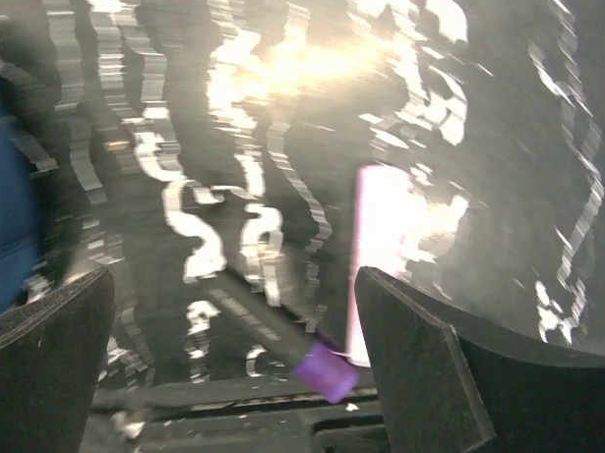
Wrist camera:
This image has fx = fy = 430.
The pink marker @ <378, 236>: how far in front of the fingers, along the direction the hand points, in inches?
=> 2.8
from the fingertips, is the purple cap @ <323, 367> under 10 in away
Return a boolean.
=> True
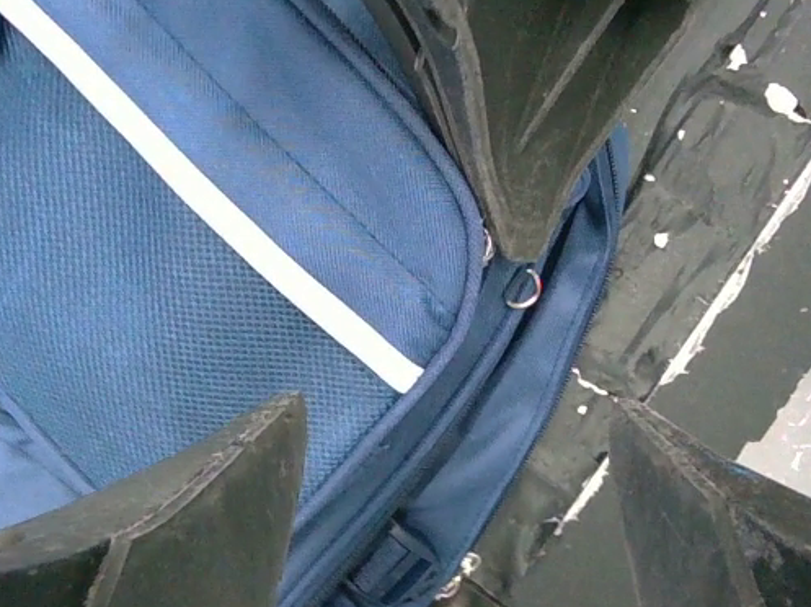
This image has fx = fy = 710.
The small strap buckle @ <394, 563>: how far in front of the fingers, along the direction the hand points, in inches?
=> 0.9
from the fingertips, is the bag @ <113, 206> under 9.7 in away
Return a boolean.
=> True
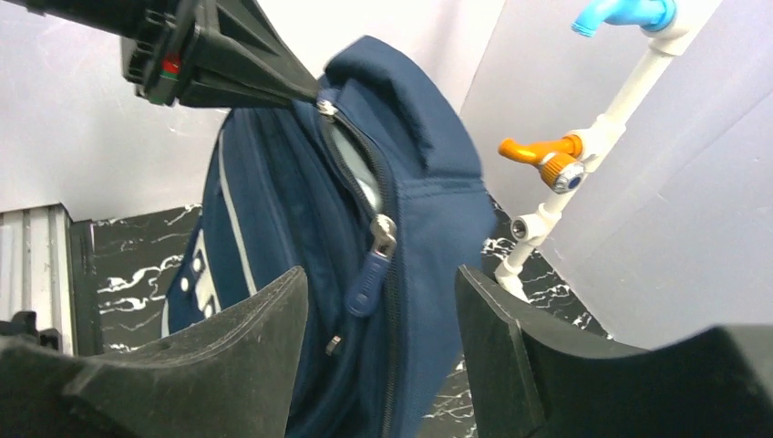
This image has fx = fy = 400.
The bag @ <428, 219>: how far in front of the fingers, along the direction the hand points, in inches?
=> 1.4
